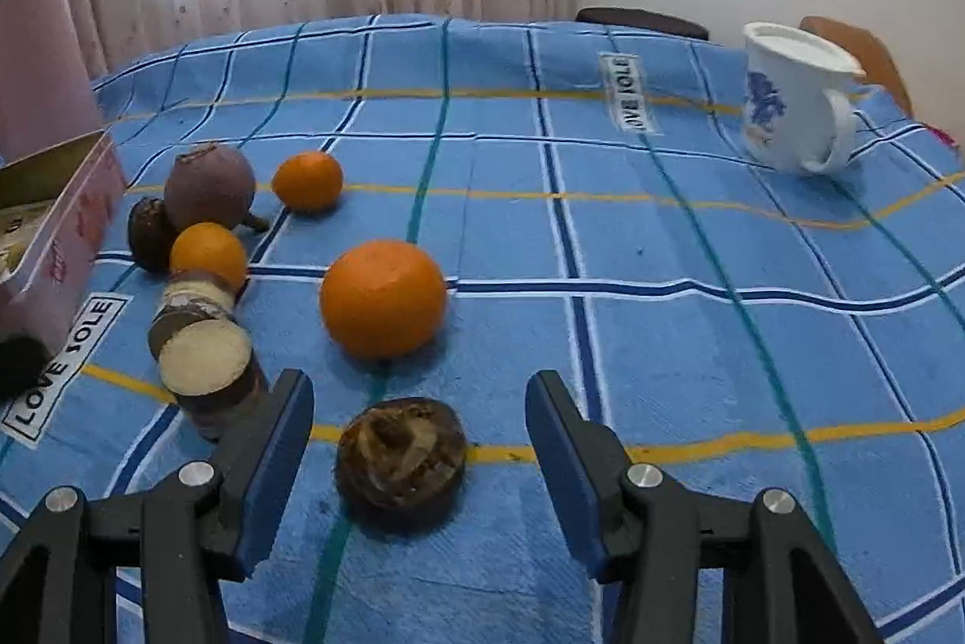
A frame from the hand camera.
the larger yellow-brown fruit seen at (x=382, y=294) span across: 46 mm
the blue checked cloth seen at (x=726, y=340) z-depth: 161 mm
